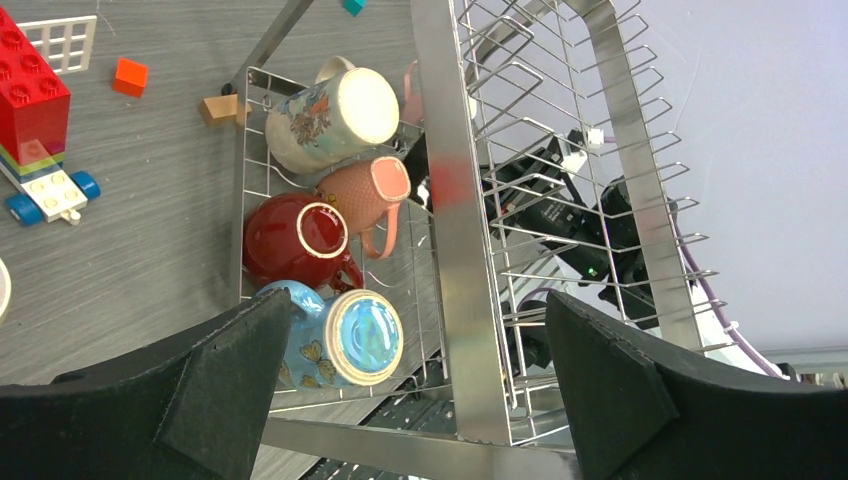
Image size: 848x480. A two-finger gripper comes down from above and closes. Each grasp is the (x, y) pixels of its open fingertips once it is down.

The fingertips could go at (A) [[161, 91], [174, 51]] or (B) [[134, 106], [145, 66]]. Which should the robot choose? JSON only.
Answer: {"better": "B", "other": "misses"}

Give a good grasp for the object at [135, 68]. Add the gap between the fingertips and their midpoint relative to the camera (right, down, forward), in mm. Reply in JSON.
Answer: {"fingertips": [[101, 72], [155, 90]], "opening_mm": 48, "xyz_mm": [-310, -169, 450]}

